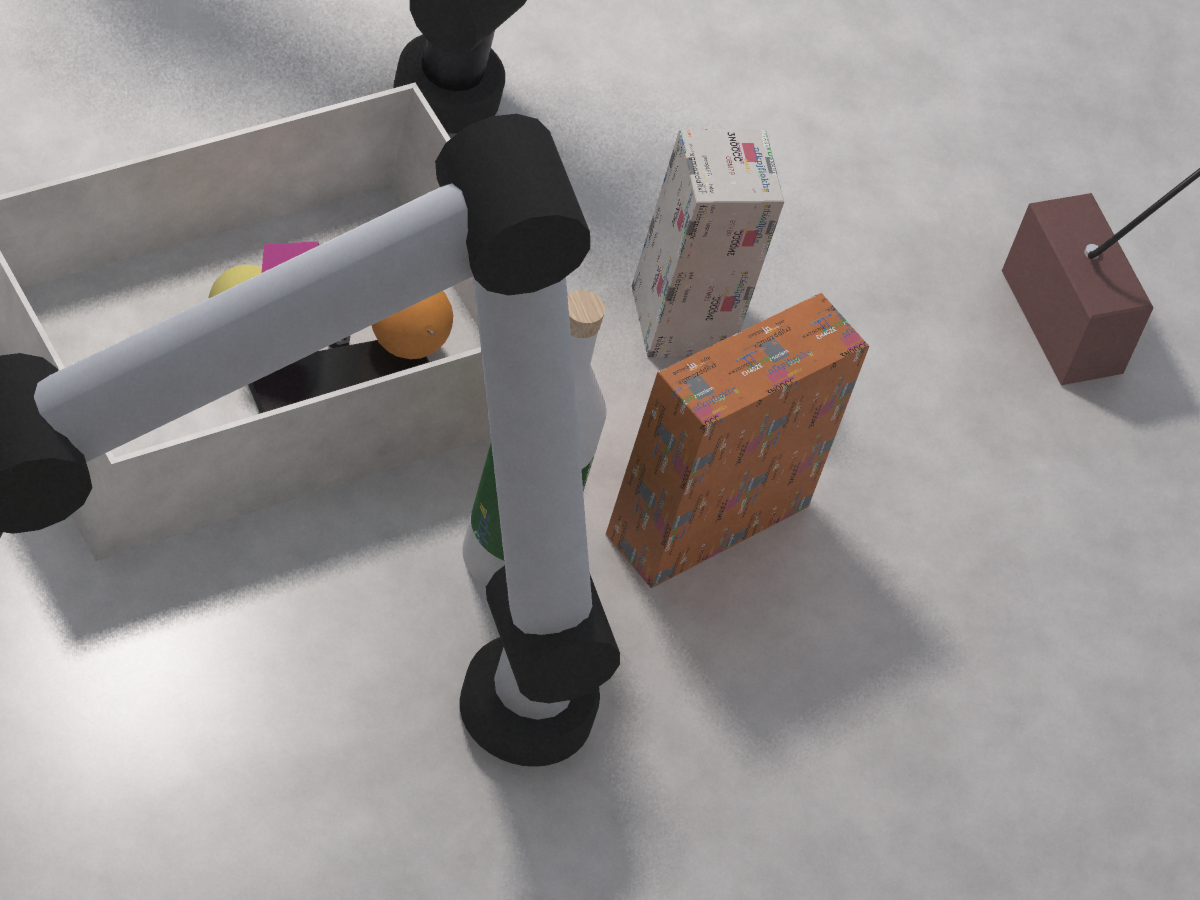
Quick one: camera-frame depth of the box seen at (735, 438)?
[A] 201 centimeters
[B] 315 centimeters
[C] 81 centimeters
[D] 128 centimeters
B
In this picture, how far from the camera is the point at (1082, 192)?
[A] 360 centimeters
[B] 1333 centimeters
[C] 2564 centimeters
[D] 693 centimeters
A
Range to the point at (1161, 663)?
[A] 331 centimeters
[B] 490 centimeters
A
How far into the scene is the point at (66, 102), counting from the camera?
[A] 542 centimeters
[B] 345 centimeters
B
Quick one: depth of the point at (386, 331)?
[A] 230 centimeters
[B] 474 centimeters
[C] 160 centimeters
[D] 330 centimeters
D
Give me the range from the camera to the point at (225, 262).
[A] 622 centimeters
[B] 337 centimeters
B
